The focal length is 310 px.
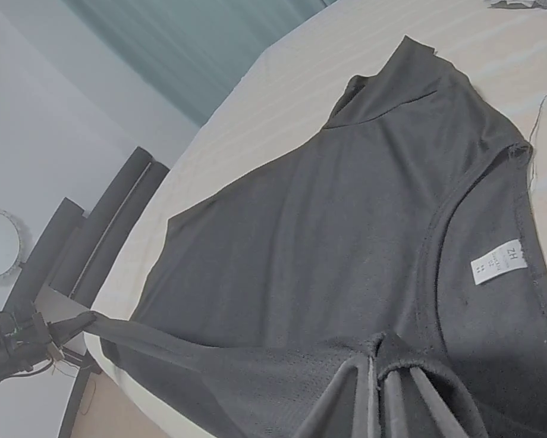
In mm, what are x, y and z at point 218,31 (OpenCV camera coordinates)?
(-404, -1152, 1788)

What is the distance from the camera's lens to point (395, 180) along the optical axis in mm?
237

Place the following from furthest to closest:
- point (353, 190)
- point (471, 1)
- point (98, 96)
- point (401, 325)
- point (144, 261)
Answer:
1. point (98, 96)
2. point (144, 261)
3. point (471, 1)
4. point (353, 190)
5. point (401, 325)

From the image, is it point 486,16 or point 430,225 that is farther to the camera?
point 486,16

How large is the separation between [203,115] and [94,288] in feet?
4.997

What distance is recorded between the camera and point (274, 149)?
48.6cm

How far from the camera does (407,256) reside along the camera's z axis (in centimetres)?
19.0

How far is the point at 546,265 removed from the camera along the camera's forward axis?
118 millimetres

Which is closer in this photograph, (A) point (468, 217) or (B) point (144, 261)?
(A) point (468, 217)

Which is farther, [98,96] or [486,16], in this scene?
[98,96]

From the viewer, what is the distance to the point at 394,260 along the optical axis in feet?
0.645

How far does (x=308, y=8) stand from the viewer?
142.3 centimetres

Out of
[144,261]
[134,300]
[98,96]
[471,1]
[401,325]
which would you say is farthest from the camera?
[98,96]

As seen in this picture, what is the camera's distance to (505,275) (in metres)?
0.132

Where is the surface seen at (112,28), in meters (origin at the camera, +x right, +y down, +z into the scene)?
(-1.306, -1.364, 2.062)

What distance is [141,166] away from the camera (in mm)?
2369

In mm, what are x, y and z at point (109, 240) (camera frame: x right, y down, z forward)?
(-1158, 154, 2148)

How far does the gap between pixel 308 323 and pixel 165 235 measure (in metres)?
0.521

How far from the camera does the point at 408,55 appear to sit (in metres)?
0.307

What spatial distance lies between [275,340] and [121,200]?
2.310 meters

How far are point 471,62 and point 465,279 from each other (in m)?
0.242

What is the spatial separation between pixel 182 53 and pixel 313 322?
7.590 ft

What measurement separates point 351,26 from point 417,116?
21.09 inches
